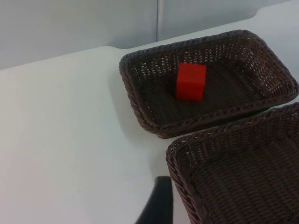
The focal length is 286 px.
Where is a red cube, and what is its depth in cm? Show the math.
Location: (190, 81)
Endpoints: (188, 100), (193, 63)
Apparent span = √((193 − 188)² + (100 − 63)²) = 37 px
True span ≈ 6.8 cm
Depth = focal length × true span / apparent span = 286 × 6.8 / 37 = 52.6 cm
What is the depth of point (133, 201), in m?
0.451
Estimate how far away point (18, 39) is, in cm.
57.8
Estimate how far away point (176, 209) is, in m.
0.444
